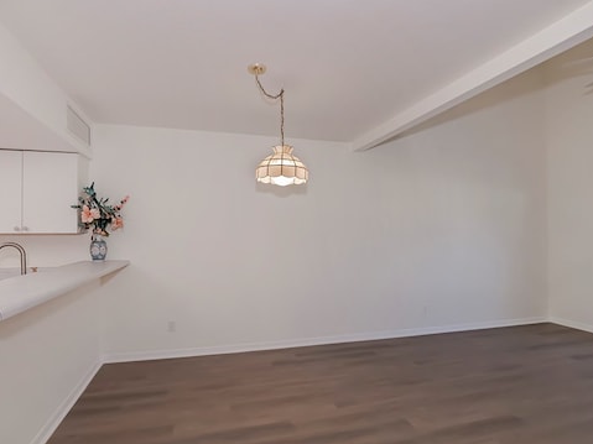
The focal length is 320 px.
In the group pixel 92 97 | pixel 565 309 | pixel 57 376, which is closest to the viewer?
pixel 57 376

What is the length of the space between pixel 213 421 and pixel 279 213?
243cm

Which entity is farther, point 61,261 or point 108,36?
point 61,261

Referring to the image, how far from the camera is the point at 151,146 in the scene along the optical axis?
364 cm

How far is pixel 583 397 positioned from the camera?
294 centimetres

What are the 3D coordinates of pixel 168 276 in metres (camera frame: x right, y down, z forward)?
(-1.53, 0.65, 3.65)

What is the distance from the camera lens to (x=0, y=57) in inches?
68.6

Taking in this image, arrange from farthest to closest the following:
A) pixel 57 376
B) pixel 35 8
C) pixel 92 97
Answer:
pixel 92 97 → pixel 57 376 → pixel 35 8

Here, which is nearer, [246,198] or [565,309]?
[246,198]

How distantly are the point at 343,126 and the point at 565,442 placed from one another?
3.35 m

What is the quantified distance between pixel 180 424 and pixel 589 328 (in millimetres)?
5806

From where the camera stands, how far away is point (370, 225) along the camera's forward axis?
4.51 m

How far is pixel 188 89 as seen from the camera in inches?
108

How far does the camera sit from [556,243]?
5.42m

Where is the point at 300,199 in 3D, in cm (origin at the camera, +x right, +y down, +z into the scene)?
(3, -29, 420)

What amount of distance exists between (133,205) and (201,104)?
1.45 metres

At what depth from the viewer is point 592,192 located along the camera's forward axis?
500 cm

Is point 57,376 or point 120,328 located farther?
point 120,328

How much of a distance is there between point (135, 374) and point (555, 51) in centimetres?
437

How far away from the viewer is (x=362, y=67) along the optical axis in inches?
98.2

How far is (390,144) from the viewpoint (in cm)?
466

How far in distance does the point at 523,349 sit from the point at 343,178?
3.11 metres

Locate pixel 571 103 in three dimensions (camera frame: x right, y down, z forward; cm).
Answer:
(418, -181, 525)
